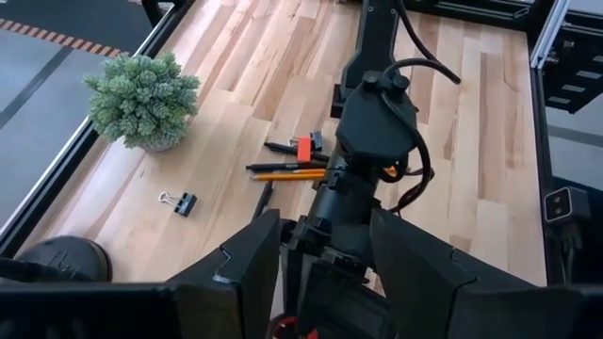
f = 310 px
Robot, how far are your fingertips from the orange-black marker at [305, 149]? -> 15.1 inches.
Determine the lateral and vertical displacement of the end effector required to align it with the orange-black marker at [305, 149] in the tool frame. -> 0.3 inches to the left and 3.0 inches down.
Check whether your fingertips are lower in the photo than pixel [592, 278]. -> No.
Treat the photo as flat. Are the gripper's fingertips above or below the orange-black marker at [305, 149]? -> Below.
